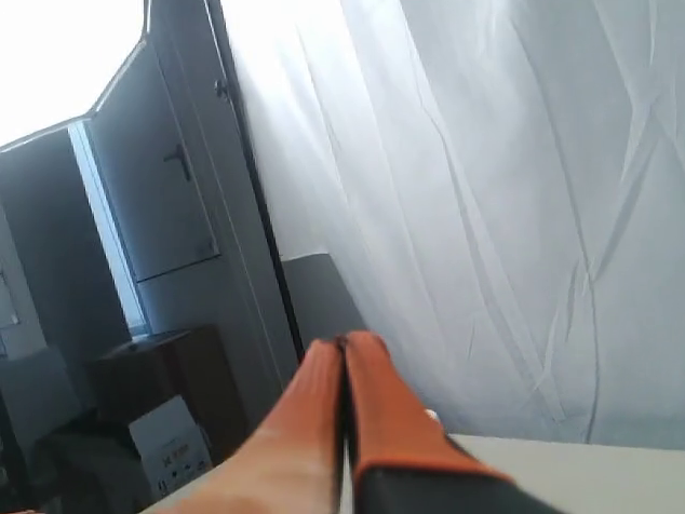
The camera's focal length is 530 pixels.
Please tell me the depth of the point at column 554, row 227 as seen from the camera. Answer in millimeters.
708 millimeters
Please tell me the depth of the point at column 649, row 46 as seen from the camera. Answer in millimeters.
575 millimeters
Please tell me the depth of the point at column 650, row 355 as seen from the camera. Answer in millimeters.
676 millimeters
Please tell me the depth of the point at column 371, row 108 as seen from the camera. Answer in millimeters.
857 millimeters
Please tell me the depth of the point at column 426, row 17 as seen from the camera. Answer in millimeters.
745 millimeters
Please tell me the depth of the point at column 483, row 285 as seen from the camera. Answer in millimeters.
810 millimeters
